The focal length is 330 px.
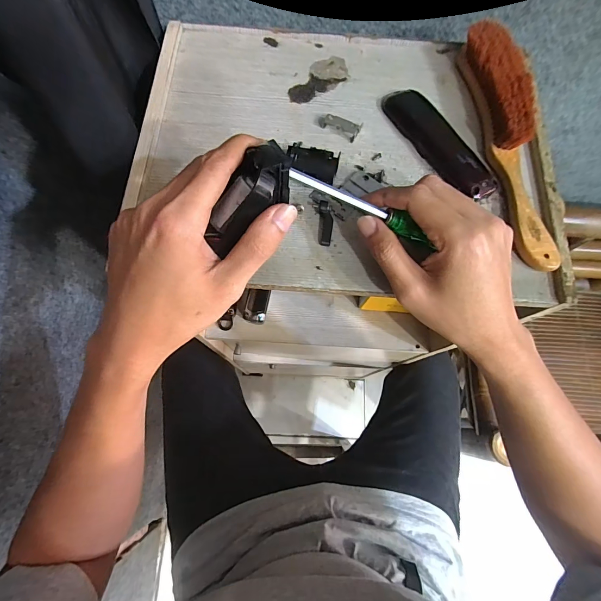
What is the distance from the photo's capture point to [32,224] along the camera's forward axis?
0.451m

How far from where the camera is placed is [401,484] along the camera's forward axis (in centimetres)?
53.6

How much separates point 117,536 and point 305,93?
1.550 feet

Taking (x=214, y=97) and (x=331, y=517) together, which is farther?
(x=331, y=517)

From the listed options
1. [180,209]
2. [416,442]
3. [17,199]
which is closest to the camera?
[180,209]

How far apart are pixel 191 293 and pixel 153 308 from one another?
0.080 feet

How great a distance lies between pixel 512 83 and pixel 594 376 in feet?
3.041

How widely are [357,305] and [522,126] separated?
0.339 meters

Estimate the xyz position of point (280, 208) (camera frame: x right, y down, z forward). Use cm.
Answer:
(-1.3, -5.9, 21.5)

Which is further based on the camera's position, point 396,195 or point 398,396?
point 398,396

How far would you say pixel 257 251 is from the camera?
0.212 m

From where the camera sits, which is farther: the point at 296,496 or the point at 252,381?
the point at 252,381

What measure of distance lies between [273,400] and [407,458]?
62.7 cm

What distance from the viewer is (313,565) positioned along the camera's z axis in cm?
38.0

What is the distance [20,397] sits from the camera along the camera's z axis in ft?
1.433

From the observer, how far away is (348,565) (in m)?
0.376

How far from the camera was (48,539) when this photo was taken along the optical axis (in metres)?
0.274

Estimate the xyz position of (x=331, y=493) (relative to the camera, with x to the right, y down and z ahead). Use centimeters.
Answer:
(4.5, 27.9, 48.2)

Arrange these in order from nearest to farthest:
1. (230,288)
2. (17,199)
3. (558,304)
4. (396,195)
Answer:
(230,288)
(396,195)
(558,304)
(17,199)

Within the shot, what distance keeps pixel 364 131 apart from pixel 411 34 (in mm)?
173

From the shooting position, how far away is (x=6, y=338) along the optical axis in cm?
41.4

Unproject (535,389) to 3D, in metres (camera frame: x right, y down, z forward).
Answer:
(0.179, 0.068, 0.253)

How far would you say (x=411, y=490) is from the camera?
0.528 metres
